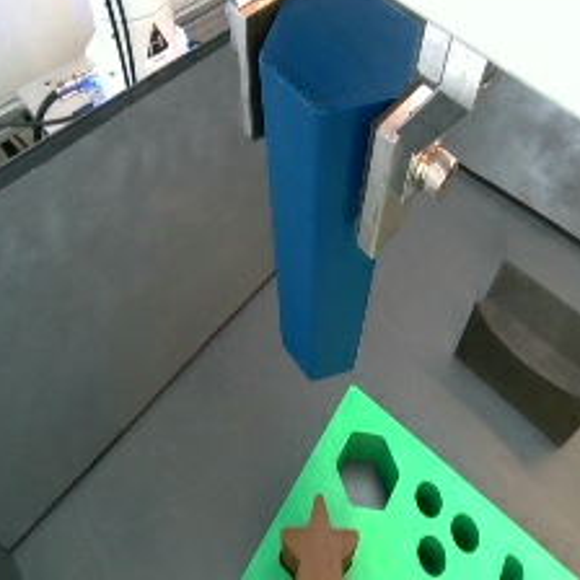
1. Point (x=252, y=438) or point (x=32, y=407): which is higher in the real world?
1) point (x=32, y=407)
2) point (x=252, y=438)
1
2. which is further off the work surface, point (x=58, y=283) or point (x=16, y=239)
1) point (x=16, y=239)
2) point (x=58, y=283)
1
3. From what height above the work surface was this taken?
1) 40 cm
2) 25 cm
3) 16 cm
1
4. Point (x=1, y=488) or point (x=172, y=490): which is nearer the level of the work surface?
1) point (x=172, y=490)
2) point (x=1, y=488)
1
